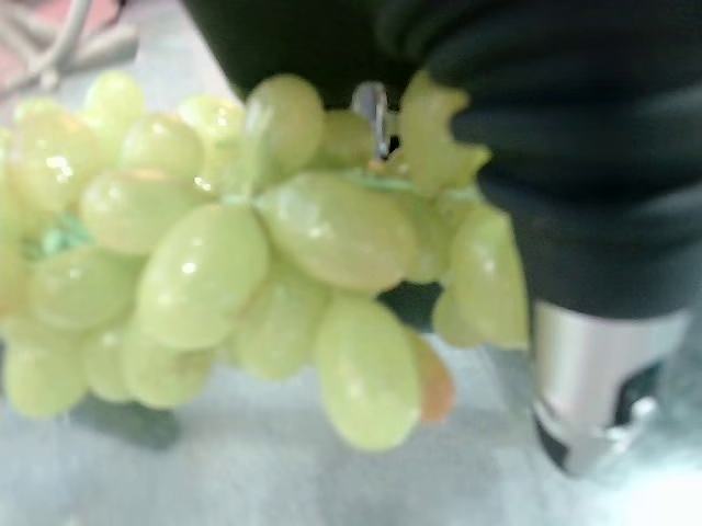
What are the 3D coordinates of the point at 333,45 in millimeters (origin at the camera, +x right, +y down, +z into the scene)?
(-5, -47, 68)

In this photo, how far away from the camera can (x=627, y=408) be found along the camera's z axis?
60 mm

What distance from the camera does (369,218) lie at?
71 mm

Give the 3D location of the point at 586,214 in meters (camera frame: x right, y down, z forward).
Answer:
(0.032, -0.010, 0.048)

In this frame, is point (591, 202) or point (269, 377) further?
point (269, 377)

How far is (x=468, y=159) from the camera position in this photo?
2.86 inches

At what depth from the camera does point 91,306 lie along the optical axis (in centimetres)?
7.9

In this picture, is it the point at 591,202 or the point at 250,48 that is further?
the point at 250,48

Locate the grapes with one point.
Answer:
(263, 251)

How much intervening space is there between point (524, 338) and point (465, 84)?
2.27 inches

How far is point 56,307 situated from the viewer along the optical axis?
7.8 centimetres

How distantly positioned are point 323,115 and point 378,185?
21 millimetres

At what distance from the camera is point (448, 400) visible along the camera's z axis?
88mm

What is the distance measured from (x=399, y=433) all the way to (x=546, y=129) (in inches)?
2.37

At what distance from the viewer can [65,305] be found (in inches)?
3.09

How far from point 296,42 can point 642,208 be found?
66 millimetres

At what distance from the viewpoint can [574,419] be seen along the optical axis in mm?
64
